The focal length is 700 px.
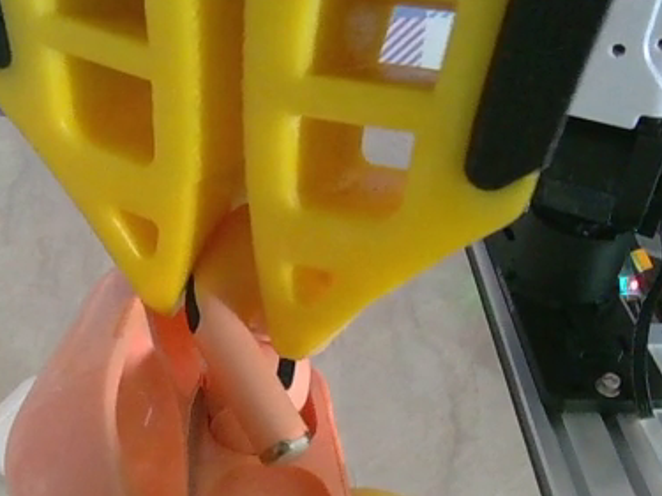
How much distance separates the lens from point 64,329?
1.389 feet

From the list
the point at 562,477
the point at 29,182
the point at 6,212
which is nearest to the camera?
the point at 562,477

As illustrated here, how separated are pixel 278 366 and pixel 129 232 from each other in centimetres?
2.7

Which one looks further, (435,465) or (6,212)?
(6,212)

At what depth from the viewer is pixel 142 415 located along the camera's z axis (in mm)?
66

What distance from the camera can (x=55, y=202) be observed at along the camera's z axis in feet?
1.761

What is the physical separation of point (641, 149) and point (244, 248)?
0.324 meters

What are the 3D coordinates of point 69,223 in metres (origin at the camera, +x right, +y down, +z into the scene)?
(-0.200, -0.019, 0.515)

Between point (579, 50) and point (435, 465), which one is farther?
point (435, 465)

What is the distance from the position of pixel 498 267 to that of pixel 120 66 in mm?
447

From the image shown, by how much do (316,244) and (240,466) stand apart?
0.031 m

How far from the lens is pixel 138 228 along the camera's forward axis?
0.074m

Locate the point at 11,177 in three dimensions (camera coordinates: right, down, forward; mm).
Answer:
(-270, -60, 564)

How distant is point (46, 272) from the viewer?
0.466m

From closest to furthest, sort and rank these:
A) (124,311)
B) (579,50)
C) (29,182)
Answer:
(579,50), (124,311), (29,182)

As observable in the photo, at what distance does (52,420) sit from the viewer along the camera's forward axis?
0.060 meters

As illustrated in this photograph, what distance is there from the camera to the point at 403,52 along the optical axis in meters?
0.701

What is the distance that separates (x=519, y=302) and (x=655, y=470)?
5.03 inches

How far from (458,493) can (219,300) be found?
30.3 centimetres

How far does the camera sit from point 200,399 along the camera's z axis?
84mm

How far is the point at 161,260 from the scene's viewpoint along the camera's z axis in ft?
0.243

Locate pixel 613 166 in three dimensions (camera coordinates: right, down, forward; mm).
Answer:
(141, -41, 365)

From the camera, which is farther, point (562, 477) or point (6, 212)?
point (6, 212)
